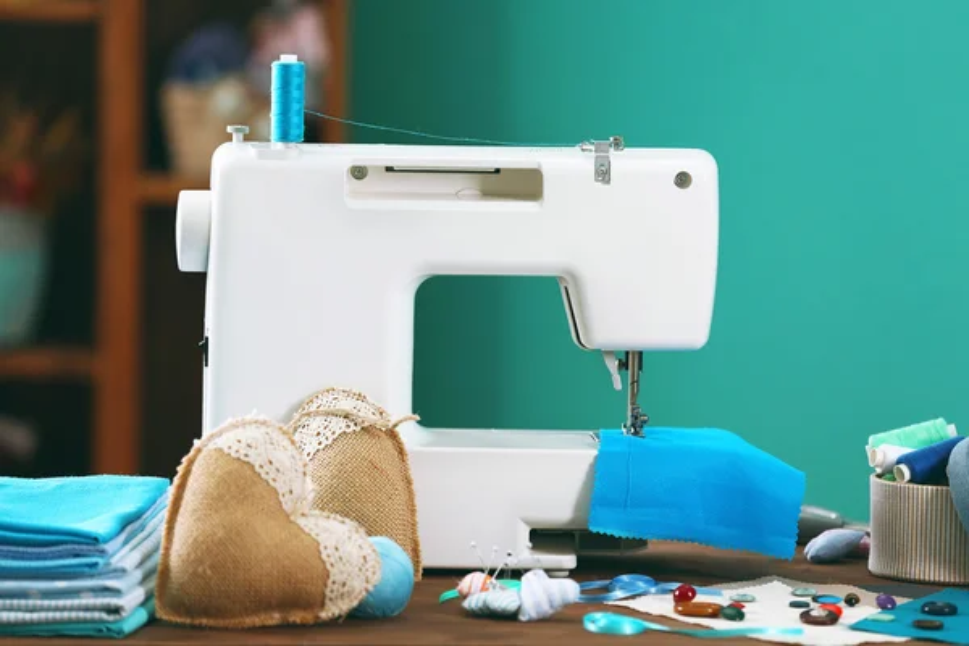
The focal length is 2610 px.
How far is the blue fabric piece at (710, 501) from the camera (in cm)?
172.2
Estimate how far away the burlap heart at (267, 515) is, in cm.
150.8
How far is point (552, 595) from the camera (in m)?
1.545
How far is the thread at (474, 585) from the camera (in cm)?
157.9
